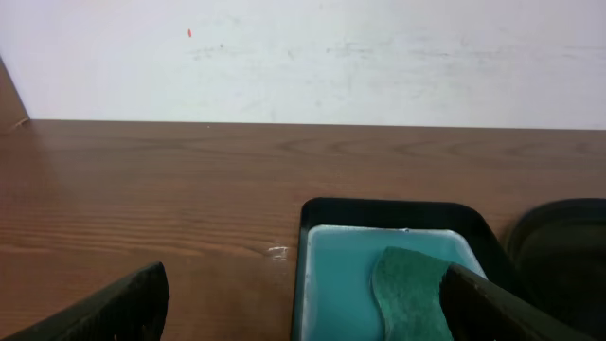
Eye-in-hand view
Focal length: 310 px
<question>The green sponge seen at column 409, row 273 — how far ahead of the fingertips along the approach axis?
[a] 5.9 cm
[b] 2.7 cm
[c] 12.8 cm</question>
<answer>c</answer>
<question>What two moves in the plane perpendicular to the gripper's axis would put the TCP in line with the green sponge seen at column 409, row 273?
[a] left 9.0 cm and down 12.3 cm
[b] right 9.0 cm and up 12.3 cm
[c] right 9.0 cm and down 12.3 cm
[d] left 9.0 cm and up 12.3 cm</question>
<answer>c</answer>
